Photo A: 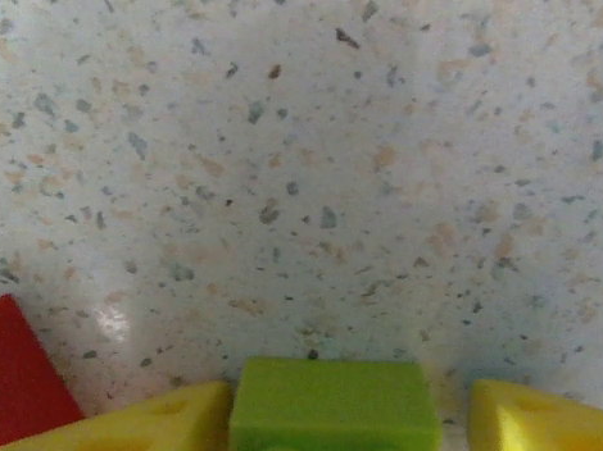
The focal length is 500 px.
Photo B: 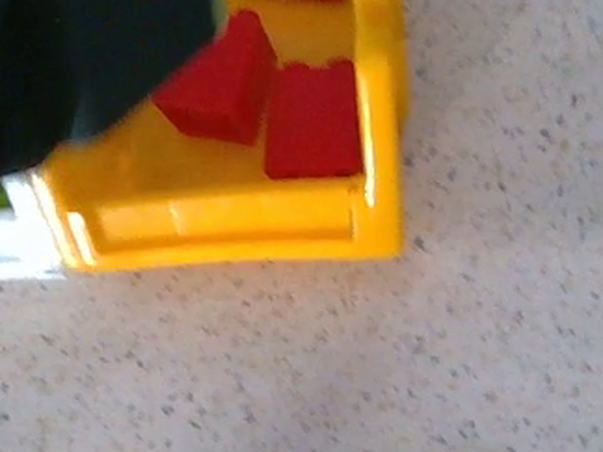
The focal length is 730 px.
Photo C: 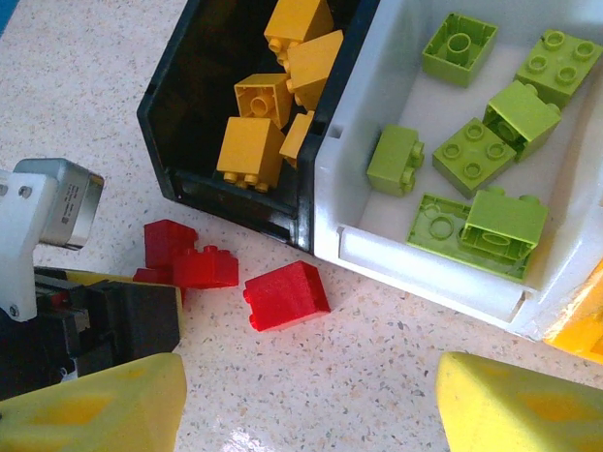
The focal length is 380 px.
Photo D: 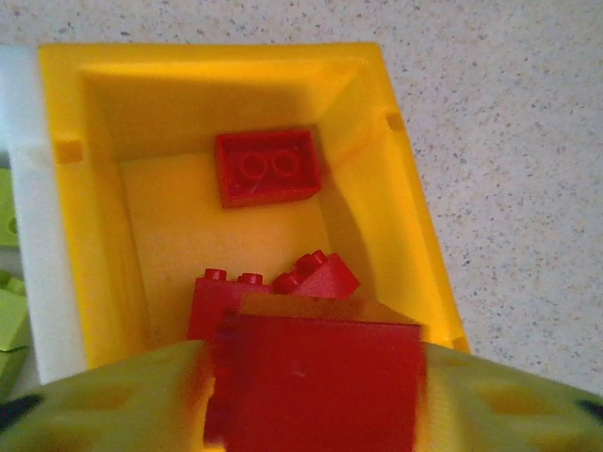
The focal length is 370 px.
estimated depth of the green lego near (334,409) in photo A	0.08 m
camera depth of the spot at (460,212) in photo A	0.08 m
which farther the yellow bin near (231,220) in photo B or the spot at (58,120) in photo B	the yellow bin near (231,220) in photo B
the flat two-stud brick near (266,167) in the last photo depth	0.18 m
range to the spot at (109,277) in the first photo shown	0.09 m
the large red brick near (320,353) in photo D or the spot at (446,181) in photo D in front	the large red brick near (320,353) in photo D
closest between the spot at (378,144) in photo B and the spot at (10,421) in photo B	the spot at (378,144) in photo B
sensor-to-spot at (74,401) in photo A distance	0.10 m
